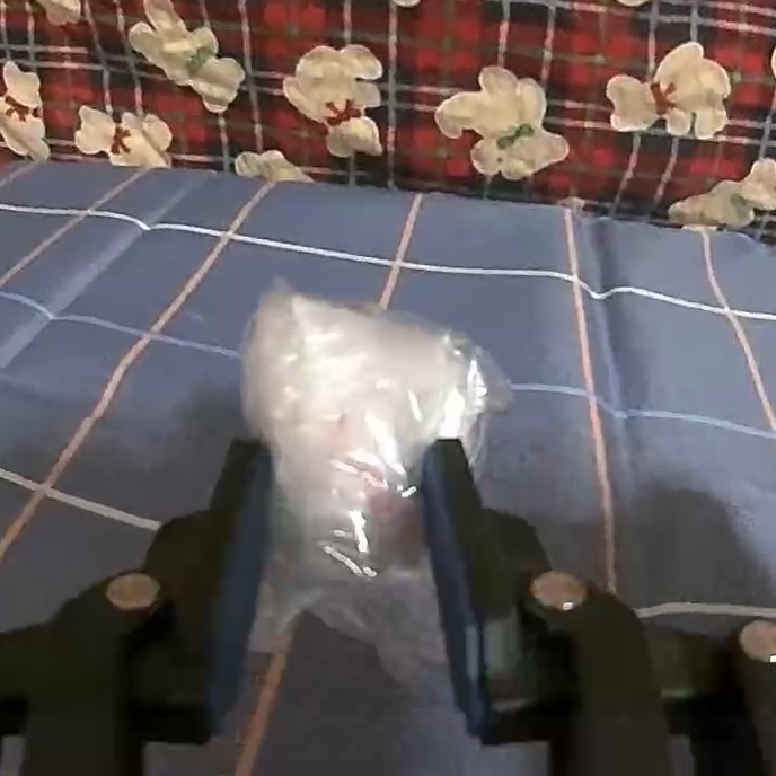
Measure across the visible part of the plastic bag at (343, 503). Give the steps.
Actual size ~ 6.0 cm
Edge pixels: (316, 615), (390, 314)
Size in pixels = sqrt((390 - 316)**2 + (615 - 314)**2) = 310 px
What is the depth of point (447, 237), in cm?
36.8
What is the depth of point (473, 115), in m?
0.38
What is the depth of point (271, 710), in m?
0.15
